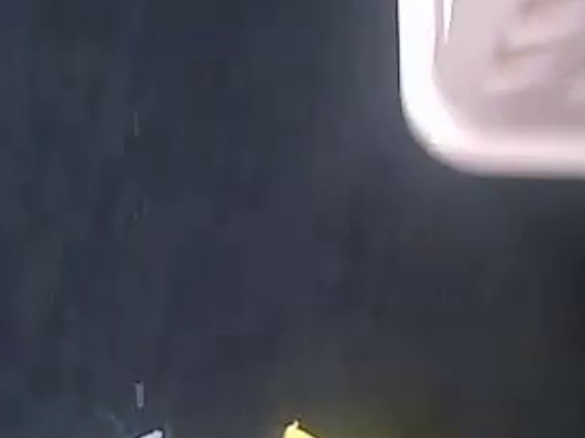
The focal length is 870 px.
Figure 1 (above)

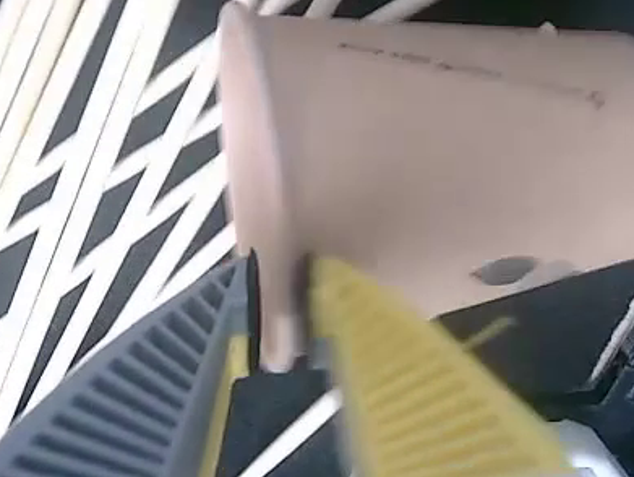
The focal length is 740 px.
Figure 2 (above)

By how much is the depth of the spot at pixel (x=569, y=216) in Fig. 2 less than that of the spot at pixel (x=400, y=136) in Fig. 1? 1.5 in
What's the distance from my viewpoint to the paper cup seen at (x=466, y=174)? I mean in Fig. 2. 5.8 in
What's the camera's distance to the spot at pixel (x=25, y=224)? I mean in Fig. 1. 7.2 in
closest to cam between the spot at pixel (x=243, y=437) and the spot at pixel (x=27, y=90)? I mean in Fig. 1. The spot at pixel (x=243, y=437)
